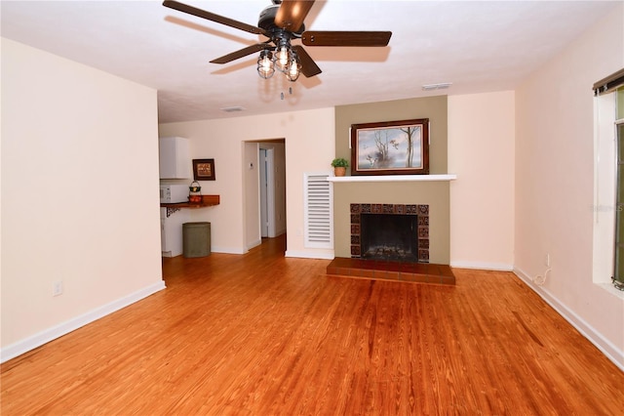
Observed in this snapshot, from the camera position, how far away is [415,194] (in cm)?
458

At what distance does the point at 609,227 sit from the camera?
245 centimetres

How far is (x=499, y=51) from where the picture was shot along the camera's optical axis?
2912 mm

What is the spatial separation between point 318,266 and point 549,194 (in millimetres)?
2999

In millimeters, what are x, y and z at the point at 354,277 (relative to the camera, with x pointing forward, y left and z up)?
(4246, -563, -926)

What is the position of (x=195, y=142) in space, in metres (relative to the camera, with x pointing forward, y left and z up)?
(5.88, 2.14, 1.21)

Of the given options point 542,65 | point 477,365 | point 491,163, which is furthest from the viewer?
point 491,163

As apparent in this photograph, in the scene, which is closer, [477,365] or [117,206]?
[477,365]

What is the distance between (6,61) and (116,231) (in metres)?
1.67

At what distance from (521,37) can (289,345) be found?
10.3 ft

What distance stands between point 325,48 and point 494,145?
291cm

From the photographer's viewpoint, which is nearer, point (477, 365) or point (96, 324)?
point (477, 365)

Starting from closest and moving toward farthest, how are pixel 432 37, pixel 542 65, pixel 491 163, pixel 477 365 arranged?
pixel 477 365 < pixel 432 37 < pixel 542 65 < pixel 491 163

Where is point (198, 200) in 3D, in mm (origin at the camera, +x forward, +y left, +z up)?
(5777, 2052, 132)

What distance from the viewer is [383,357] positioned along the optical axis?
2.32 meters

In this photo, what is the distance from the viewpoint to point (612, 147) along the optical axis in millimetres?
2422

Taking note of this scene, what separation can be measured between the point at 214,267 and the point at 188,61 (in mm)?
2975

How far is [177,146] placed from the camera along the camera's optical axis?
5.67m

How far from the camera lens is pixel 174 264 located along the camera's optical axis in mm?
5133

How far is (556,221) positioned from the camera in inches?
123

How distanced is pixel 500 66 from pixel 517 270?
2551mm

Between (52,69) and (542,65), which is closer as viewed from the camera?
(52,69)

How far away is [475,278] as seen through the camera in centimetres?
409
